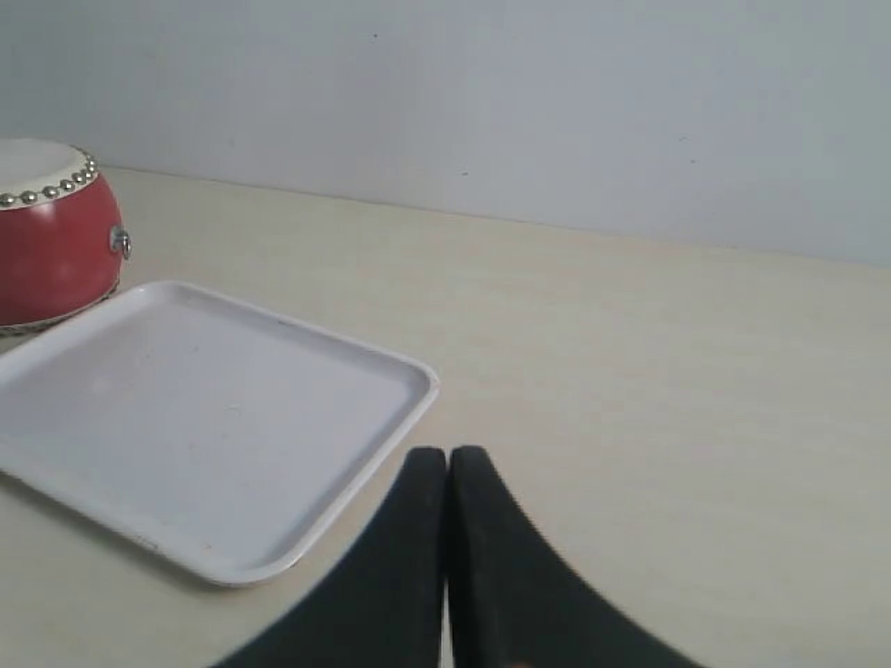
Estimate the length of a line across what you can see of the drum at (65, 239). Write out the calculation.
Physical size ≈ 12.5 cm
Edges: (65, 145), (65, 317)
Size in the image = 317 − 145 = 172 px
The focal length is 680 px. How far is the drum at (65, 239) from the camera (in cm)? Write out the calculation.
Depth = focal length × physical size ÷ size in the image = 680 × 12.5 ÷ 172 = 49.4 cm
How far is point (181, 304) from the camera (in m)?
0.517
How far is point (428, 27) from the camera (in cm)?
61.9
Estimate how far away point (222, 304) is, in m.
0.519
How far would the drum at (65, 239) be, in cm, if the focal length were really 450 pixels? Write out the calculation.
Depth = focal length × physical size ÷ size in the image = 450 × 12.5 ÷ 172 = 32.7 cm
